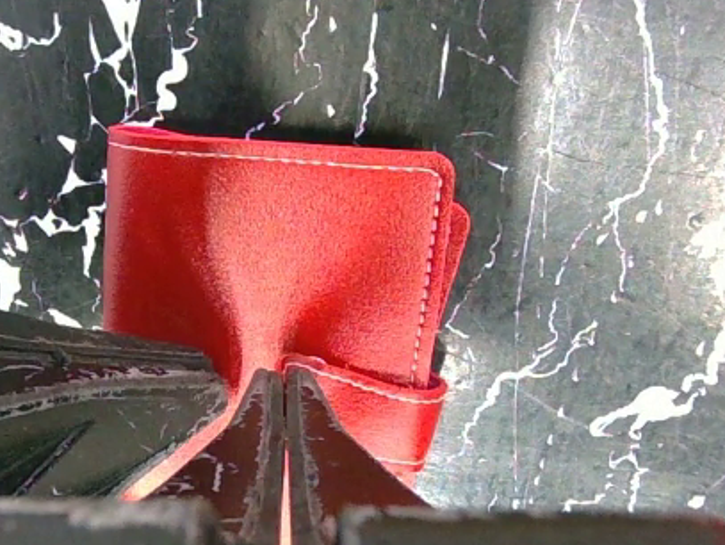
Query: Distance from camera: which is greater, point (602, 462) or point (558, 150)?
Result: point (602, 462)
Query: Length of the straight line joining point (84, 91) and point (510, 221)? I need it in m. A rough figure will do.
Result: 0.10
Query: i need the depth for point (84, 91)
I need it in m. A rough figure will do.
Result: 0.15
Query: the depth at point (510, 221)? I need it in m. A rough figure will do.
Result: 0.16
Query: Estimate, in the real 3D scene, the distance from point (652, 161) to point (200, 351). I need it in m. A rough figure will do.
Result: 0.10
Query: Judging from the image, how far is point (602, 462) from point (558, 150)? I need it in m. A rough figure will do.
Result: 0.08
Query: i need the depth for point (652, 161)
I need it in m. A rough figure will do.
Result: 0.15
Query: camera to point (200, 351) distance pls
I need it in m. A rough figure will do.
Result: 0.16
